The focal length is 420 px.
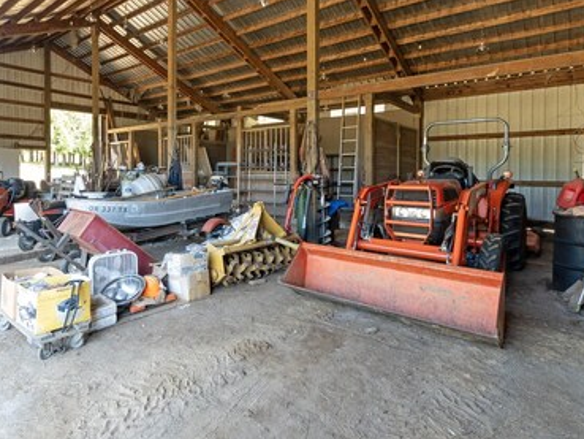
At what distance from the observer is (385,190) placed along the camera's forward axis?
4.72 meters

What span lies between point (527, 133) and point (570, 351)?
29.0 ft

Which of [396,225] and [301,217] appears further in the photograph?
[301,217]

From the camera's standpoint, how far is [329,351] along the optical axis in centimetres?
322

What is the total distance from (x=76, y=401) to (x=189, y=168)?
9.19 meters

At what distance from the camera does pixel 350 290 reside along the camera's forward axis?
4.08 metres

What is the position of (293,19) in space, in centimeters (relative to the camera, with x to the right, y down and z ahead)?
(0, -457, 939)

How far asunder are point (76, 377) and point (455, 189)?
158 inches

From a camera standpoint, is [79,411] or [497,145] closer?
[79,411]

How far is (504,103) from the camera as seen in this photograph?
11.3 meters

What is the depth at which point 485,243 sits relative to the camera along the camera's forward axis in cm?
419

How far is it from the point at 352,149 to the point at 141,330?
7522mm

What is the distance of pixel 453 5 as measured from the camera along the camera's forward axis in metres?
8.29

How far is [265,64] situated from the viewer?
1104 cm

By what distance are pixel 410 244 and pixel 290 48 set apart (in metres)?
7.68

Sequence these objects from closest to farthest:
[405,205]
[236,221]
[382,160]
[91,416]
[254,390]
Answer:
[91,416] → [254,390] → [405,205] → [236,221] → [382,160]

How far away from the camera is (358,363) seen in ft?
10.0

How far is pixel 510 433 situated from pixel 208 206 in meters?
5.42

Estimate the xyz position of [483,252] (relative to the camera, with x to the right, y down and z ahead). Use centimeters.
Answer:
(163, 26, 415)

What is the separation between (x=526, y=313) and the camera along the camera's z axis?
4.32m

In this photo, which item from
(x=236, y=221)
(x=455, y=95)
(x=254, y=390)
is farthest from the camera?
(x=455, y=95)

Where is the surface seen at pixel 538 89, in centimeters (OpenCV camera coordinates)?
(565, -313, 1086)

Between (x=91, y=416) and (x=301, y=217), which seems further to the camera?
(x=301, y=217)
